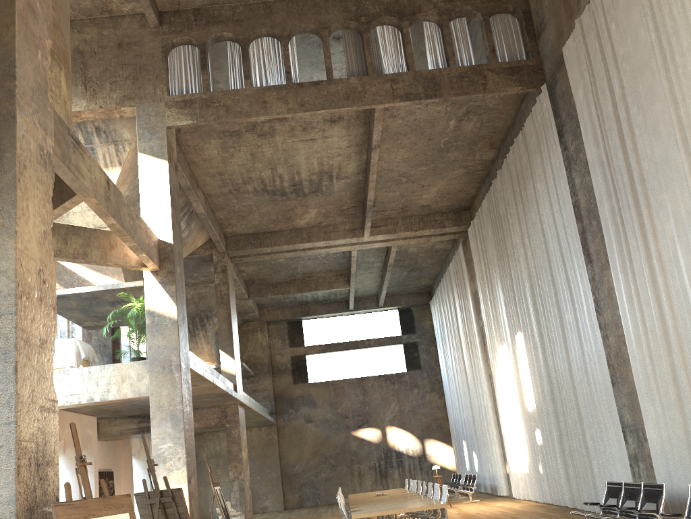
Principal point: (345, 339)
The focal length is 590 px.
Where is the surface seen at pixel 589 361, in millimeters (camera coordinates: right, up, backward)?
(4726, -427, -11489)

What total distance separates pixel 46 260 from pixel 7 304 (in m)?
0.67

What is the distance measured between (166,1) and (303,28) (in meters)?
2.92

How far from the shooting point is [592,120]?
10320 millimetres

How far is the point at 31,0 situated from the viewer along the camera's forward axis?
514cm

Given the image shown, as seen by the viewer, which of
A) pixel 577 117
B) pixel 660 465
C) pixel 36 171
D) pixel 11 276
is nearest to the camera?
pixel 11 276

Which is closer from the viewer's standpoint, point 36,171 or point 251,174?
point 36,171

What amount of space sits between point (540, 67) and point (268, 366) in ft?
60.8

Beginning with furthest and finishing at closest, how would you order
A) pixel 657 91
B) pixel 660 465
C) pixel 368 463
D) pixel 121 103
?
pixel 368 463
pixel 121 103
pixel 660 465
pixel 657 91

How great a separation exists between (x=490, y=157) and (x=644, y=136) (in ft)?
25.9

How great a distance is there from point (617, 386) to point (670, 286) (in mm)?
2794

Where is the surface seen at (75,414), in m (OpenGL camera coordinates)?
(-7.37, -2.04, -16.21)

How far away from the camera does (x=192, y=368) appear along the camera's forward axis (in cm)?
1215

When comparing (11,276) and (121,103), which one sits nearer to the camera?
(11,276)

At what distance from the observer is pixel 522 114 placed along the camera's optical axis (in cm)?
1400

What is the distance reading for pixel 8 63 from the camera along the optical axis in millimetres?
4739

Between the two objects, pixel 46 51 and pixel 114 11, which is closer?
pixel 46 51

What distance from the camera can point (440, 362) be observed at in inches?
1063

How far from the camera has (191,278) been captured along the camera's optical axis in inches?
844

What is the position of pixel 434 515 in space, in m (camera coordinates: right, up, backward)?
(1.72, -3.38, -11.39)

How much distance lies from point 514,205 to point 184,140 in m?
8.08

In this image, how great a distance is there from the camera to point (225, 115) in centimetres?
1228

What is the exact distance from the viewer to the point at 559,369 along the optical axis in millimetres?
13113
